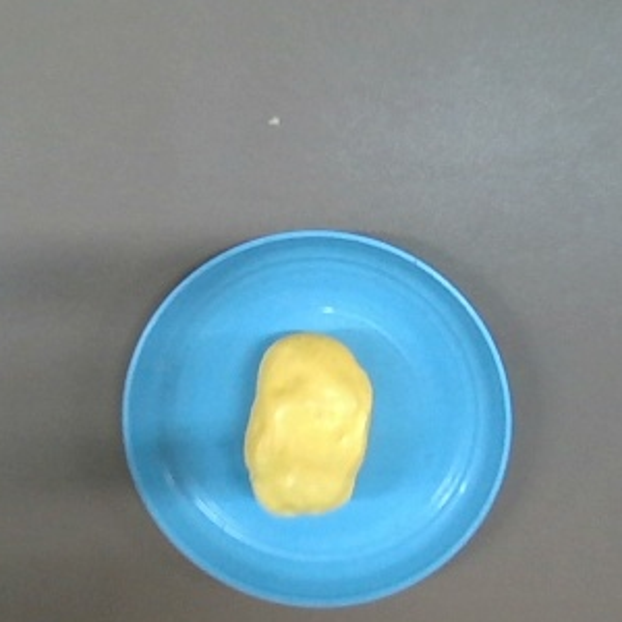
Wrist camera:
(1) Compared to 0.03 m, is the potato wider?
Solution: Yes.
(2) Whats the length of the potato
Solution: Approx. 0.088 m.
